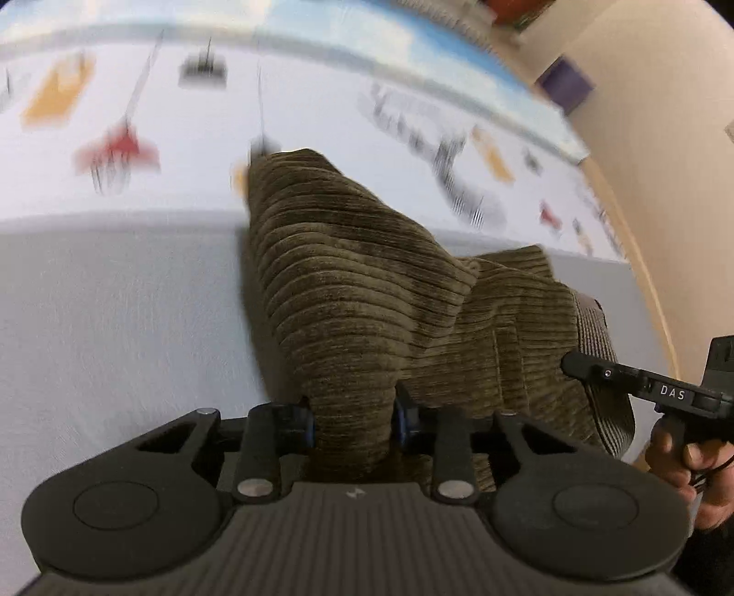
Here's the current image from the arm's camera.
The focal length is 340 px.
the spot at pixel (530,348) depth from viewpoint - 223 millimetres
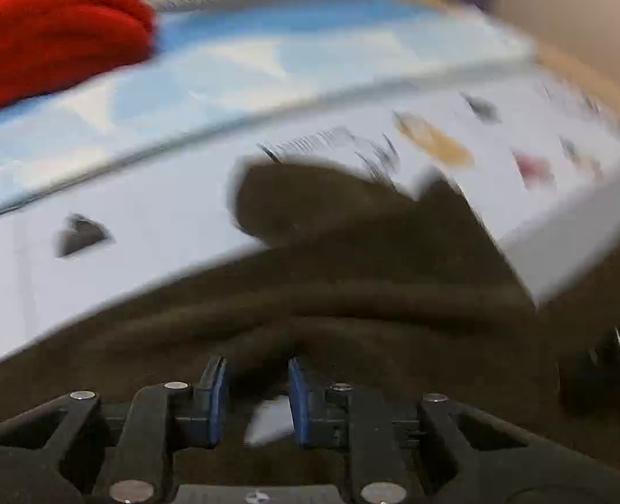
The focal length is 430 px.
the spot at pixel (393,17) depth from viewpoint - 969 millimetres
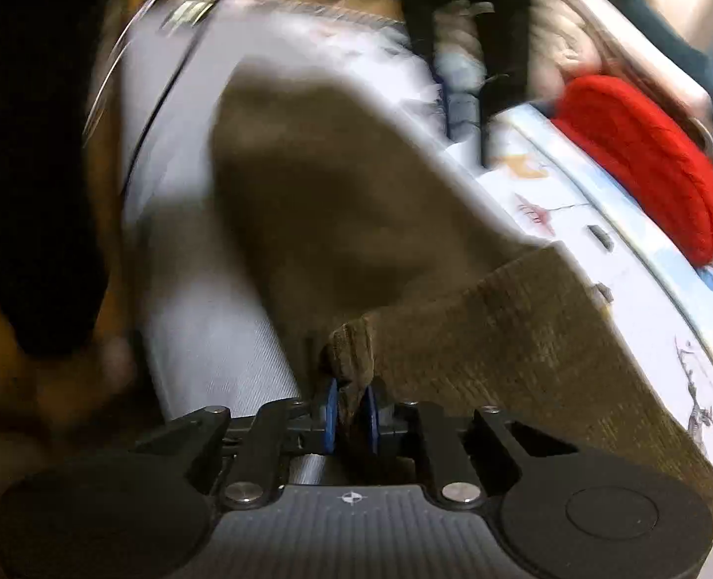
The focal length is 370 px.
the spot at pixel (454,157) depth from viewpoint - 419 millimetres
